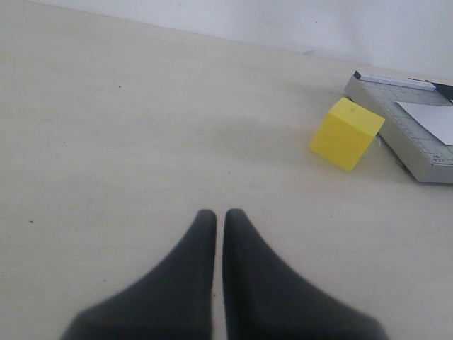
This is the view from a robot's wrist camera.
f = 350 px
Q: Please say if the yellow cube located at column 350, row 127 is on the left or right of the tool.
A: Right
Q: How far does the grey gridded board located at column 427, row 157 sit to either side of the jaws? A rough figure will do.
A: Right by 25 cm
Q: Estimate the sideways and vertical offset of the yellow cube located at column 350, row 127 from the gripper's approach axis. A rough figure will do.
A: Right by 14 cm and down by 4 cm
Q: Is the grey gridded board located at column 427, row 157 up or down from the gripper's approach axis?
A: Down
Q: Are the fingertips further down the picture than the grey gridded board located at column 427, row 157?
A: Yes
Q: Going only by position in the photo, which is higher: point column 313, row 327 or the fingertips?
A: The fingertips
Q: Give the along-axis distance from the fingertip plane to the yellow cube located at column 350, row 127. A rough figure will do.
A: 29 cm
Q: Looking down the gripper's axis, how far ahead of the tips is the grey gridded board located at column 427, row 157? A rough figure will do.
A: 32 cm
